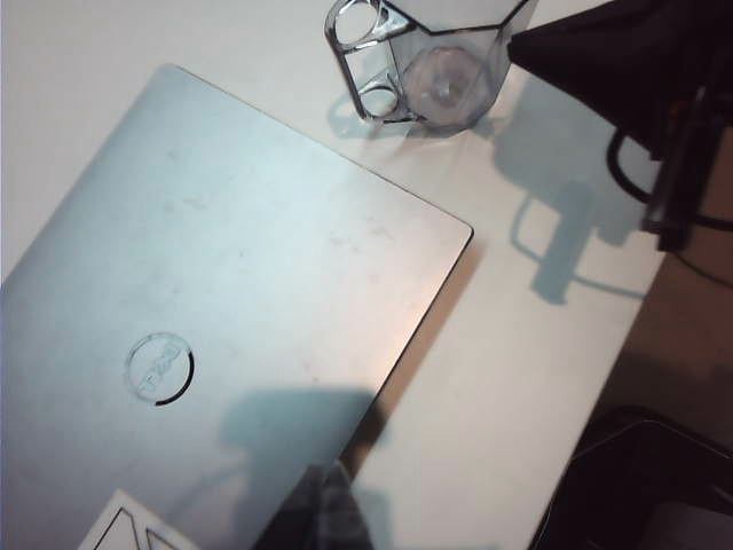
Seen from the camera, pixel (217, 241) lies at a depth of 31 cm.
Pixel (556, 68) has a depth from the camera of 24 cm.
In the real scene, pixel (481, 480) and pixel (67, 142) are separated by 34 cm, point to point.
